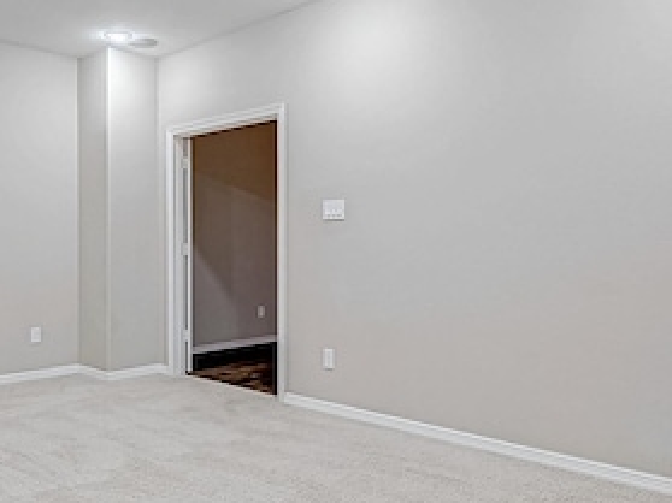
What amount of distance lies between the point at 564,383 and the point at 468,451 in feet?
2.13

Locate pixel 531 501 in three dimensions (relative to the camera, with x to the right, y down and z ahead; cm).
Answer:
(83, 109, 298)

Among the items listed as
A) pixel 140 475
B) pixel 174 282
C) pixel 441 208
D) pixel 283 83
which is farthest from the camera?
pixel 174 282

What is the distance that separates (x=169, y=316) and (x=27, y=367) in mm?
1214

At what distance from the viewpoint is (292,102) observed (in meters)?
4.62

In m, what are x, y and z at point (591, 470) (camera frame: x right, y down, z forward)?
(1.21, 1.05, 3.32)

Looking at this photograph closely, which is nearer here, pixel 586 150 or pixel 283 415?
pixel 586 150

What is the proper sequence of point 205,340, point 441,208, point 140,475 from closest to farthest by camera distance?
1. point 140,475
2. point 441,208
3. point 205,340

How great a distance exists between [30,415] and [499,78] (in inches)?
140

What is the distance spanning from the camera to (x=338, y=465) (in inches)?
134

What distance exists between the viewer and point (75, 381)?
5264 mm

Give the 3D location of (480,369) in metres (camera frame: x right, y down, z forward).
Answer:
(0.77, 0.64, 3.71)

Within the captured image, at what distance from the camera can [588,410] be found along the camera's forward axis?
11.0 feet

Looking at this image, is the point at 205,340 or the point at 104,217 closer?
the point at 104,217

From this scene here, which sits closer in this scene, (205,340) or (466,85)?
(466,85)

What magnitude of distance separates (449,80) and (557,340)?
1.55m

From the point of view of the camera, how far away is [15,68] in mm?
5204

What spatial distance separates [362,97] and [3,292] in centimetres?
325

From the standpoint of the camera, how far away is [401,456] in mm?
3562

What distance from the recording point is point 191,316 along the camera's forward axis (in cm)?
612

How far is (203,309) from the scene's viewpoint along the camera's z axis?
683 cm

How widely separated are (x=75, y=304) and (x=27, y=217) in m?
0.85

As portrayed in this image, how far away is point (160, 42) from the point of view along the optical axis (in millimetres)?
5230
